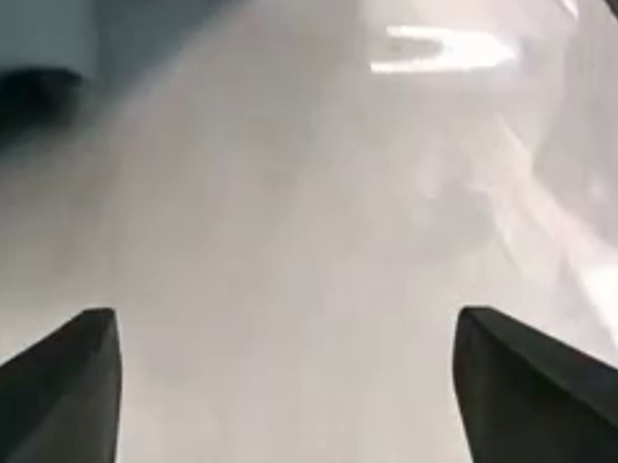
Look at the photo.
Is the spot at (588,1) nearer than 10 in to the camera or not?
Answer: no
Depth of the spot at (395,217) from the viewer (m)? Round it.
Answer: 0.31 m
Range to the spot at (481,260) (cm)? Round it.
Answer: 31 cm
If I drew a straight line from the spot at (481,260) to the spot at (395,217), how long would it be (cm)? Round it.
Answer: 3 cm
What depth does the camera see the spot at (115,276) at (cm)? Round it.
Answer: 25 cm
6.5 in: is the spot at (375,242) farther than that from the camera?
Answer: yes
